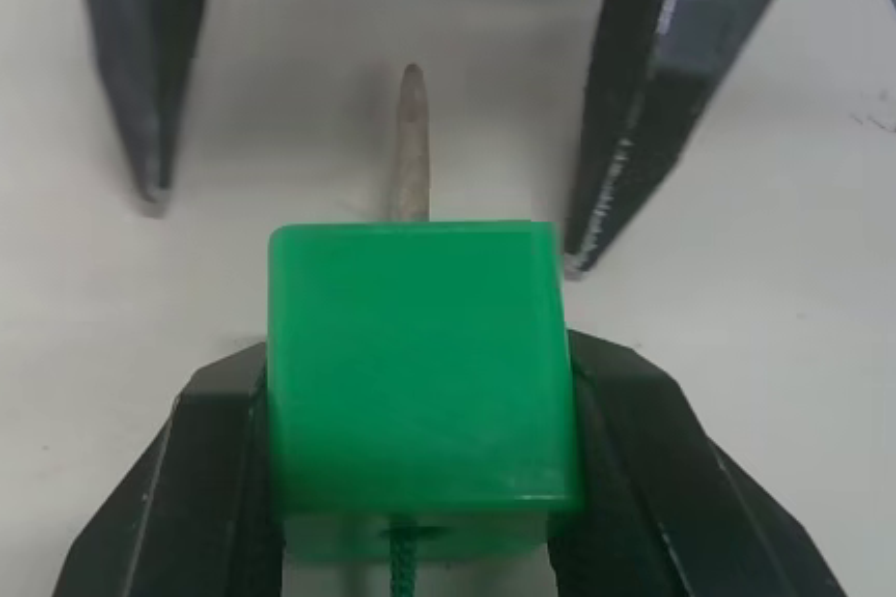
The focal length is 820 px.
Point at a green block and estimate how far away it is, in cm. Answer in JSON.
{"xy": [422, 411], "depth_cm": 7.3}
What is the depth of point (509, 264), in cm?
7.9
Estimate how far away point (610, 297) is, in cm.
11.1
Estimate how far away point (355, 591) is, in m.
0.091
